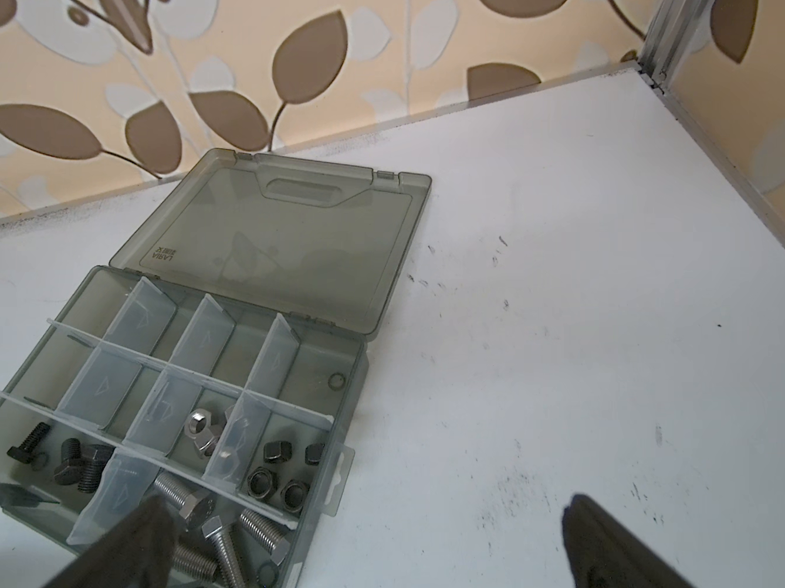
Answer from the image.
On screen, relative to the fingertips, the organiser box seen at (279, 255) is higher.
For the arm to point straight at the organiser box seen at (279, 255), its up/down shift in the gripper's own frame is 0.07 meters down.
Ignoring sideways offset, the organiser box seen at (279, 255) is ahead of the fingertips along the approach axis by 0.33 meters.
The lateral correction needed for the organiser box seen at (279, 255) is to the left.
